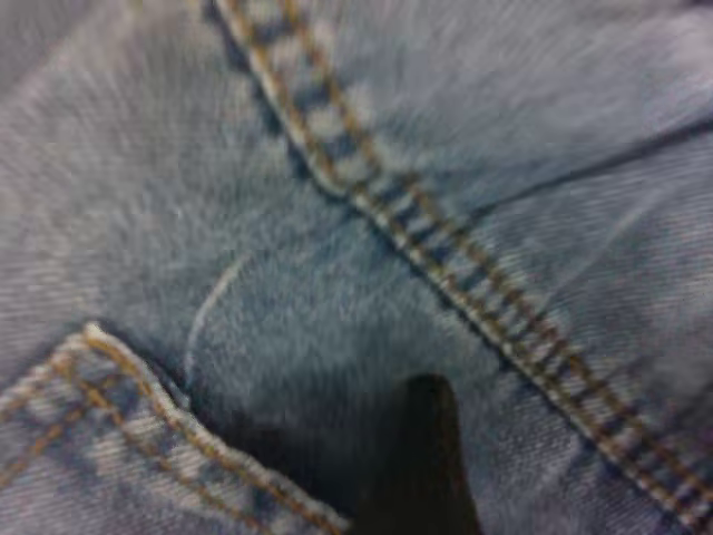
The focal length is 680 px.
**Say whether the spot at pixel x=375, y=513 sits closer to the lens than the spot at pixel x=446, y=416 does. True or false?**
true

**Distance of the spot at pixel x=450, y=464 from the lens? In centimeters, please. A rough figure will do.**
9

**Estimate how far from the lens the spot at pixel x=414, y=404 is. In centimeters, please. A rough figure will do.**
11

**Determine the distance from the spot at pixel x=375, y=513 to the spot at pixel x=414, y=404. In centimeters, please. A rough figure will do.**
3

